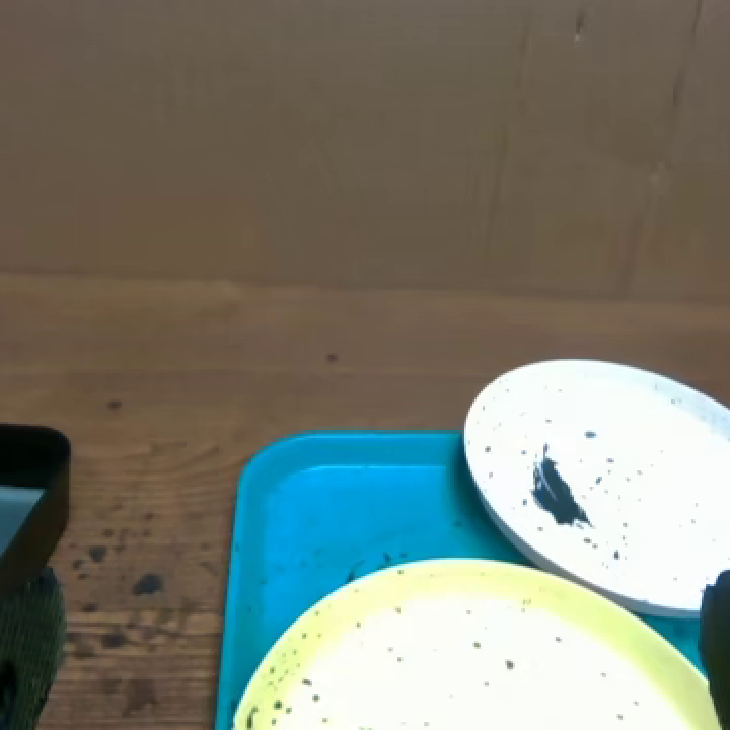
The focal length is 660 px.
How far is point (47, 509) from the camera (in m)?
0.293
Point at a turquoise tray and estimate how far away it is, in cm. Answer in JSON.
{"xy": [355, 497], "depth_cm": 35.7}
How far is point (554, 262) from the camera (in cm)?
62.0
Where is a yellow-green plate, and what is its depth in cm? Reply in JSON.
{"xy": [451, 645], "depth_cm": 27.9}
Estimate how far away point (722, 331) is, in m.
0.596
